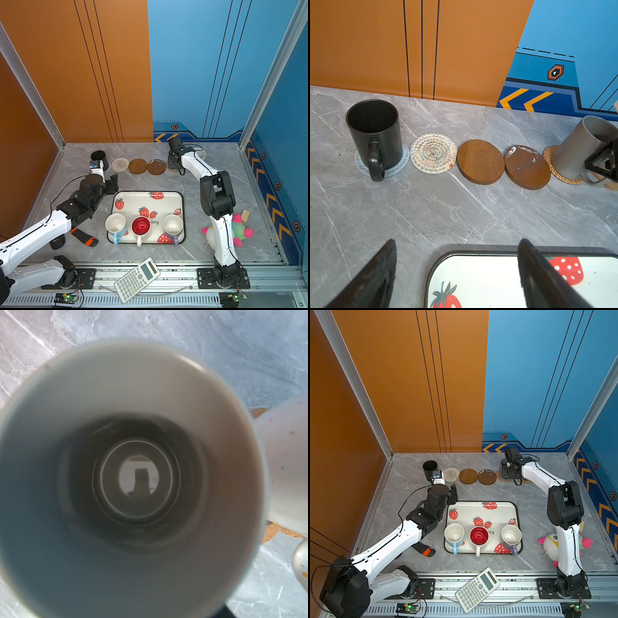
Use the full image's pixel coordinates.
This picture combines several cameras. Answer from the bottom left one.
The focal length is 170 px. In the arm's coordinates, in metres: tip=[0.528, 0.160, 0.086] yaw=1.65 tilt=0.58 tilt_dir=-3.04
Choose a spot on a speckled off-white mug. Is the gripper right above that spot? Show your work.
Speckled off-white mug: pixel (303, 470)
Spot straight below the gripper: (143, 525)
Gap right in the image ≈ 0.074 m
Gap up in the image ≈ 0.043 m
Image right, in the arm's axes = (cos(yaw), sin(yaw)) = (cos(1.65), sin(1.65)) = (-0.079, 0.997)
Image up, in the arm's axes = (-sin(yaw), cos(yaw)) = (-0.997, -0.079)
Move = gap right * image right + gap up * image up = 0.074 * (-0.079, 0.997) + 0.043 * (-0.997, -0.079) = (-0.049, 0.070) m
New position = tip + move = (0.528, 0.160) + (-0.049, 0.070) = (0.479, 0.230) m
Length of the move = sqrt((-0.049)^2 + 0.070^2) = 0.085 m
Lined up (within 0.02 m)? 0.085 >= 0.02, so no
